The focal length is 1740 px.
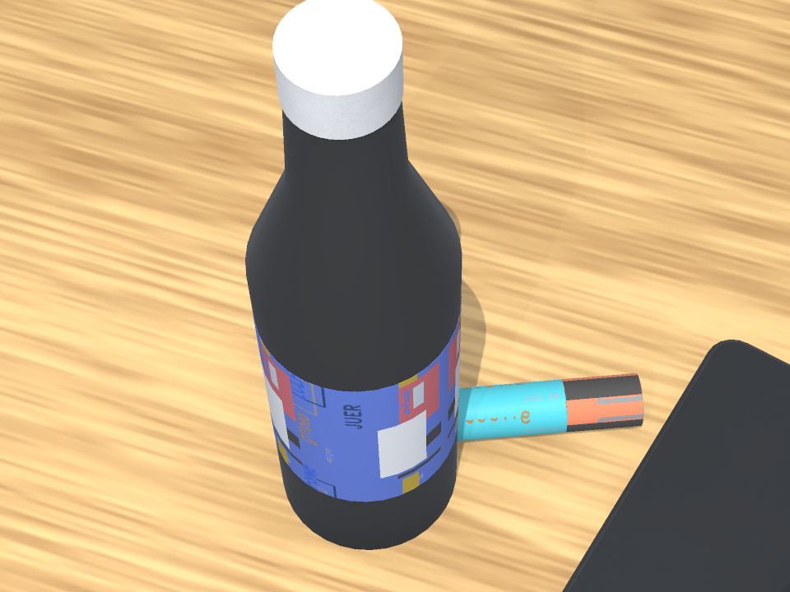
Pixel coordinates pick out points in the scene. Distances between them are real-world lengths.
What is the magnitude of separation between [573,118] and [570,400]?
0.437 ft

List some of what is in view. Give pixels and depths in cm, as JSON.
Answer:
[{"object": "battery", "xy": [550, 407], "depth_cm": 58.9}]

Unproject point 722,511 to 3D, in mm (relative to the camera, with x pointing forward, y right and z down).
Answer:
(578, 109, 72)

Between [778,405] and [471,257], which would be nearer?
[778,405]

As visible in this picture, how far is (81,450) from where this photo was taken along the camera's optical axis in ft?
1.980

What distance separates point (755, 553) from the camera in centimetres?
57.1

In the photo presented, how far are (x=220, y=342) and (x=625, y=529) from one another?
0.523 feet

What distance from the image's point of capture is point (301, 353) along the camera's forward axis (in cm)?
47.2

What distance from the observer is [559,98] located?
0.677 metres

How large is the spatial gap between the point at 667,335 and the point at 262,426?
14.8 cm

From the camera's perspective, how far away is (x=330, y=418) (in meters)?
0.500

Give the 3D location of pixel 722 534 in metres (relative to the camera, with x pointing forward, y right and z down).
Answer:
(0.574, 0.108, 0.079)

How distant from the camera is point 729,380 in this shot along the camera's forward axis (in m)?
0.603

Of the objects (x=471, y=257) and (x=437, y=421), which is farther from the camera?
(x=471, y=257)

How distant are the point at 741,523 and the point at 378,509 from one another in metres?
0.122

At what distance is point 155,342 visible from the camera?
0.625m

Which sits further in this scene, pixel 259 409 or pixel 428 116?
pixel 428 116

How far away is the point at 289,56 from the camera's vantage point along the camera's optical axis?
39.8 cm
